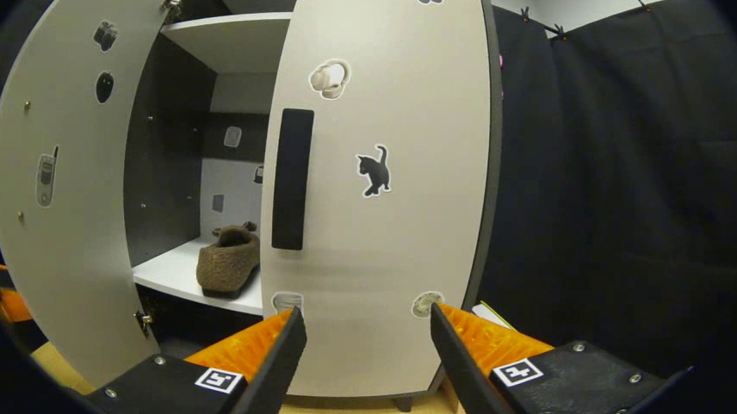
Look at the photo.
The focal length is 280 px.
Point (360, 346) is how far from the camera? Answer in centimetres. 31.1 centimetres
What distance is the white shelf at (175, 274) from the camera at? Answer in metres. 0.352 metres
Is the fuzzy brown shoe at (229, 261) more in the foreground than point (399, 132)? no
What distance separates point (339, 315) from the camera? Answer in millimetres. 299 millimetres
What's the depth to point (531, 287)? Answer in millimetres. 819 millimetres
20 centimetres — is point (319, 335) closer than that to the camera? no
